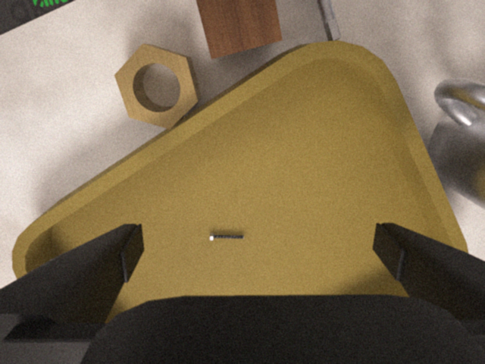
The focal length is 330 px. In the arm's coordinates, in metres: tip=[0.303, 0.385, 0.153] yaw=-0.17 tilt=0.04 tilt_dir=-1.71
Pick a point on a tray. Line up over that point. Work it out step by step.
Tray: pixel (264, 187)
Where the gripper would land: (252, 181)
Gap right in the image ≈ 0.009 m
Gap up in the image ≈ -0.005 m
Image right, in the arm's axes = (cos(yaw), sin(yaw)) = (cos(-0.17), sin(-0.17)) = (0.986, -0.169)
Image up, in the arm's axes = (-sin(yaw), cos(yaw)) = (0.169, 0.986)
Move = gap right × image right + gap up × image up = 0.009 × (0.986, -0.169) + (-0.005) × (0.169, 0.986) = (0.008, -0.006) m
Goal = tip + move = (0.303, 0.385) + (0.008, -0.006) = (0.311, 0.379) m
Length of the move = √(0.008² + (-0.006)²) = 0.010 m
Lined up to begin with (within 0.02 m)? 0.010 < 0.02, so yes
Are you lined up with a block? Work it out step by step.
Block: pixel (239, 25)
Where the gripper would land: (252, 181)
Gap right in the image ≈ -0.008 m
Gap up in the image ≈ 0.088 m
Image right, in the arm's axes = (cos(yaw), sin(yaw)) = (cos(-0.17), sin(-0.17)) = (0.986, -0.169)
Image up, in the arm's axes = (-sin(yaw), cos(yaw)) = (0.169, 0.986)
Move = gap right × image right + gap up × image up = -0.008 × (0.986, -0.169) + 0.088 × (0.169, 0.986) = (0.007, 0.088) m
Goal = tip + move = (0.303, 0.385) + (0.007, 0.088) = (0.310, 0.473) m
Length of the move = √(0.007² + 0.088²) = 0.088 m
Lined up (within 0.02 m)? 0.088 ≥ 0.02, so no
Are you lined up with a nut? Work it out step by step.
Nut: pixel (138, 95)
Where the gripper would land: (252, 181)
Gap right in the image ≈ -0.063 m
Gap up in the image ≈ 0.055 m
Image right, in the arm's axes = (cos(yaw), sin(yaw)) = (cos(-0.17), sin(-0.17)) = (0.986, -0.169)
Image up, in the arm's axes = (-sin(yaw), cos(yaw)) = (0.169, 0.986)
Move = gap right × image right + gap up × image up = -0.063 × (0.986, -0.169) + 0.055 × (0.169, 0.986) = (-0.053, 0.065) m
Goal = tip + move = (0.303, 0.385) + (-0.053, 0.065) = (0.250, 0.450) m
Length of the move = √((-0.053)² + 0.065²) = 0.084 m
Lined up (within 0.02 m)? 0.084 ≥ 0.02, so no
